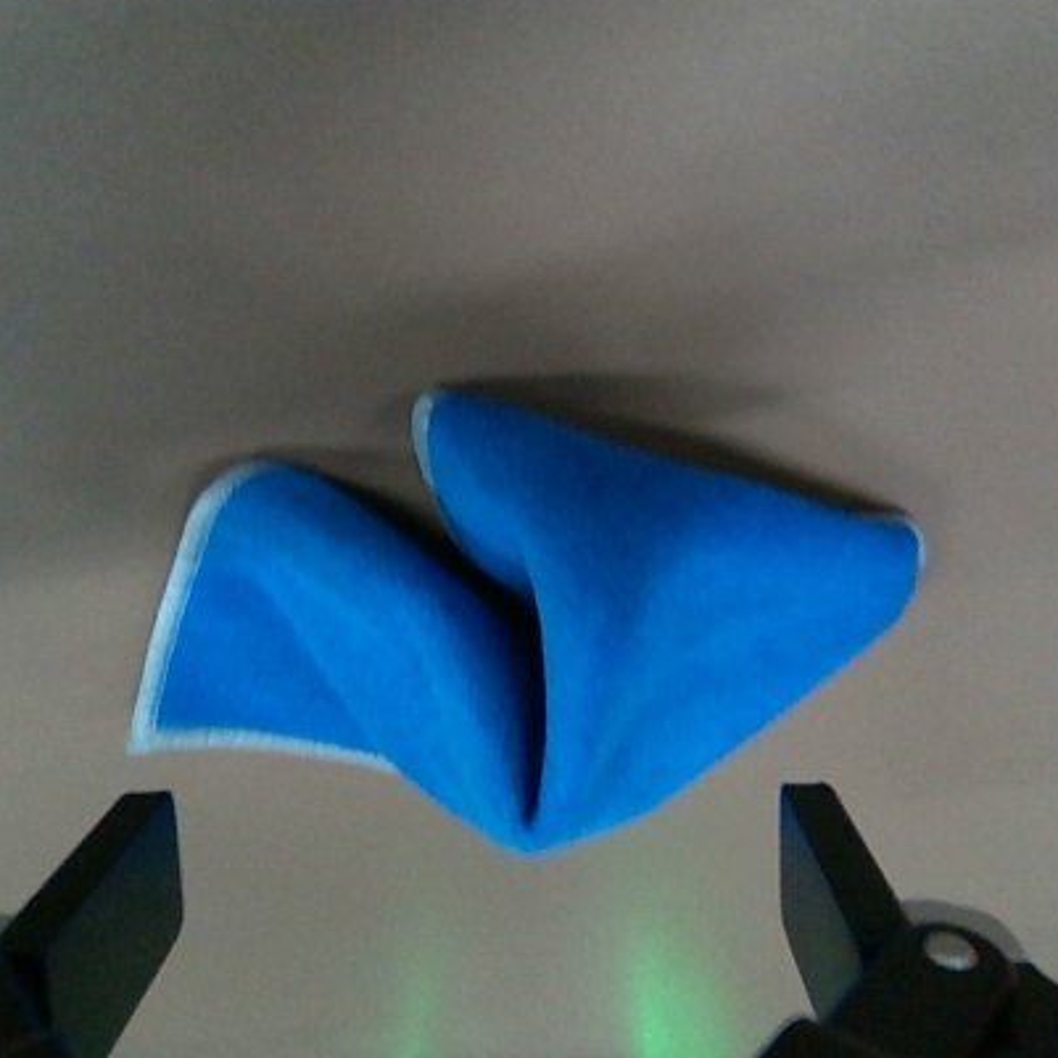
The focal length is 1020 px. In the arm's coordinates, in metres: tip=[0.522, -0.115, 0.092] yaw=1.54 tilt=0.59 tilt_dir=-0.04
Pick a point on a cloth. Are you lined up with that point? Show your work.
Cloth: pixel (547, 623)
Where the gripper would land: (498, 483)
Gap right in the image ≈ 0.011 m
Gap up in the image ≈ -0.020 m
Image right, in the arm's axes = (cos(yaw), sin(yaw)) = (cos(1.54), sin(1.54)) = (0.031, 1.000)
Image up, in the arm's axes = (-sin(yaw), cos(yaw)) = (-1.000, 0.031)
Move = gap right × image right + gap up × image up = 0.011 × (0.031, 1.000) + (-0.020) × (-1.000, 0.031) = (0.020, 0.010) m
Target = tip + move = (0.522, -0.115) + (0.020, 0.010) = (0.542, -0.105) m
Distance to move = √(0.020² + 0.010²) = 0.022 m
Lined up (within 0.02 m)? 0.022 ≥ 0.02, so no
